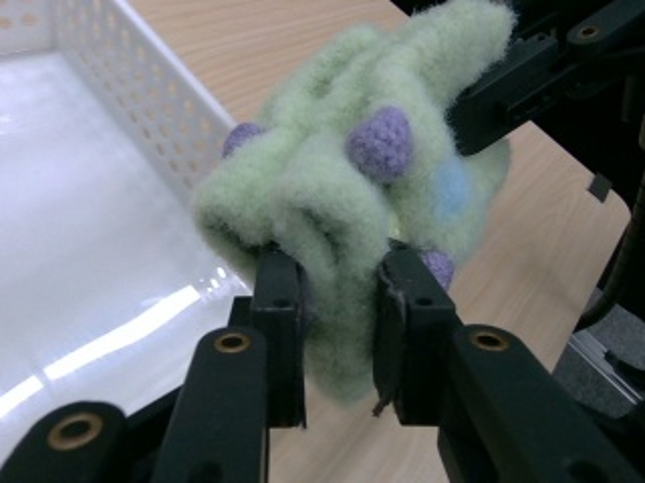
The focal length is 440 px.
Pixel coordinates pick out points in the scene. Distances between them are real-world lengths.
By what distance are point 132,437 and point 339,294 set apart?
4.8 cm

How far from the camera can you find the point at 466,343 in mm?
67

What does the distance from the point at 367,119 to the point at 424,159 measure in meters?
0.01

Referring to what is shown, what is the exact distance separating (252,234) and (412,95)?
4.7 centimetres

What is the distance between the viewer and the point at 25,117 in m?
0.27

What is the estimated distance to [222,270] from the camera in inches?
10.32

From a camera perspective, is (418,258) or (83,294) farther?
(83,294)

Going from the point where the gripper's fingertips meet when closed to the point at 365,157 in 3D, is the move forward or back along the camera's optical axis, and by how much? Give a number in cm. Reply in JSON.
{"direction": "back", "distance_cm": 2.4}

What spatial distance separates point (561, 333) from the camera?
34.4 centimetres

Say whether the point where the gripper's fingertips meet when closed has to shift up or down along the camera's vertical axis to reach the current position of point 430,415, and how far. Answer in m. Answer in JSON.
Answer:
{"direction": "down", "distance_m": 0.021}

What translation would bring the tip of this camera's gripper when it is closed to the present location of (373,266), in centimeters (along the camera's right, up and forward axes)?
(0.7, 0.2, -2.3)

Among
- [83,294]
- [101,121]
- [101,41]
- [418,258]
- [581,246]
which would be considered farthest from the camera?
[581,246]

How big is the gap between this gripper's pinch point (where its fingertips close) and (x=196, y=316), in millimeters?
150

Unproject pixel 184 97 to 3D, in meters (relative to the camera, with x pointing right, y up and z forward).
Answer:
(-0.072, 0.075, 0.224)

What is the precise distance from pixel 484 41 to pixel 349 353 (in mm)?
85

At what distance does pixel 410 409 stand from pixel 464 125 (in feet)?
0.30

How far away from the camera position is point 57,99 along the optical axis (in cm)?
28.3

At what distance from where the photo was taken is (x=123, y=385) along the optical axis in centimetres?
20.7

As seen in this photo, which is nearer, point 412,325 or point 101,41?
point 412,325

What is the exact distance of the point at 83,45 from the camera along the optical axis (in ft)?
0.90

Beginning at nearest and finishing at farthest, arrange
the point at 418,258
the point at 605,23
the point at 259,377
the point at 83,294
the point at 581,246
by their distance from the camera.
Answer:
the point at 259,377 → the point at 418,258 → the point at 605,23 → the point at 83,294 → the point at 581,246

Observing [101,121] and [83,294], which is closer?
[83,294]

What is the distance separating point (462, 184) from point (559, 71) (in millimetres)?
68

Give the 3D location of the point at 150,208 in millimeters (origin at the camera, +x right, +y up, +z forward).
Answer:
(-107, 21, 266)

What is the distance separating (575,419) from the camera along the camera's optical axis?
0.05 m

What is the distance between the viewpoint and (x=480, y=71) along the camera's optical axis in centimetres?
13.3

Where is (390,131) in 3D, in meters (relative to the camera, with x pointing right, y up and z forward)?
(0.014, 0.022, 0.090)
